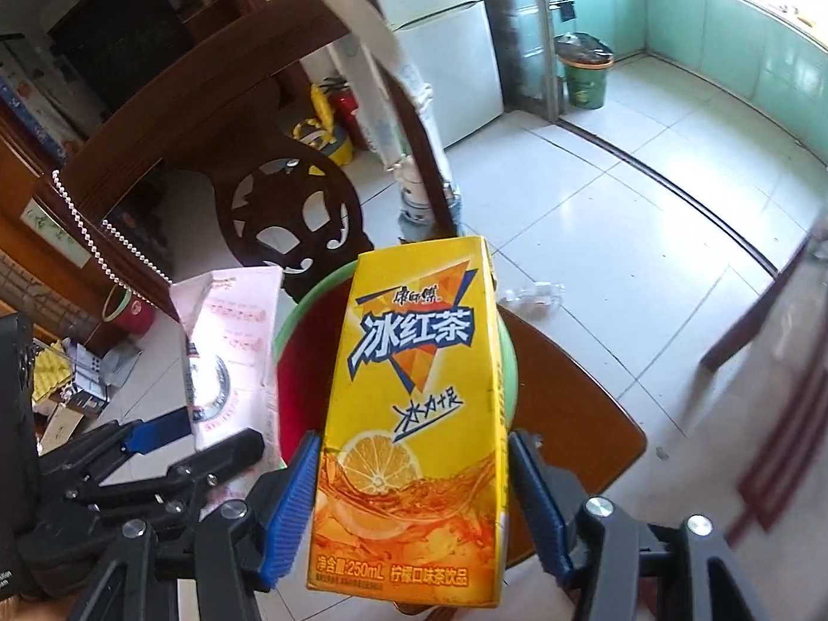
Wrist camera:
From the image, the width of the yellow iced-tea carton at x=414, y=457 is estimated at 5 centimeters.
The range from the camera to the yellow iced-tea carton at x=414, y=457 is 10 centimeters.
